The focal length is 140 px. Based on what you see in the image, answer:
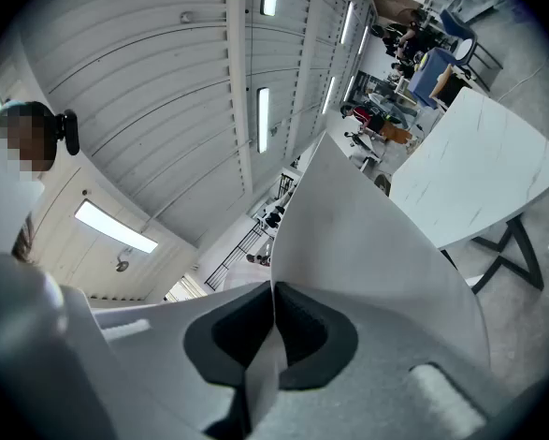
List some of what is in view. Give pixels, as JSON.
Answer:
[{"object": "cloth", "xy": [368, 251]}, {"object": "table", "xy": [481, 167]}]

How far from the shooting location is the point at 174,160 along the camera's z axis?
5.105 feet

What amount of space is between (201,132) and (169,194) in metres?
1.008

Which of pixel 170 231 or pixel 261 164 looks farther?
pixel 261 164

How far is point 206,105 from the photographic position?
1397mm

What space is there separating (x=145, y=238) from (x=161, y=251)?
1.117 m

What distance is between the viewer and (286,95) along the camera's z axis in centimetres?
245.3

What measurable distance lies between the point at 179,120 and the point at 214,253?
20.136 ft

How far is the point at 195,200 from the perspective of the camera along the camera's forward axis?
2339 millimetres

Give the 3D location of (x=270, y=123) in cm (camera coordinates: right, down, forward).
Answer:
(-8.5, -212.0, 271.2)

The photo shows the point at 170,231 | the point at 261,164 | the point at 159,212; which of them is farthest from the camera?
the point at 261,164

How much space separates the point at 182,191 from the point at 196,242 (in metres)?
1.498

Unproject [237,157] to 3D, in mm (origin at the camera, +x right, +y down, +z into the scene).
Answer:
(-742, -1223, 2591)

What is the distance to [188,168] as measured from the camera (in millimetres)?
1826

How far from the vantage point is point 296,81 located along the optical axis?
91.89 inches

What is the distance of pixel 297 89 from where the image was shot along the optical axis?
2536mm

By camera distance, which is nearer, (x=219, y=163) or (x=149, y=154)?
(x=149, y=154)

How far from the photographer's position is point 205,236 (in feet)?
10.305
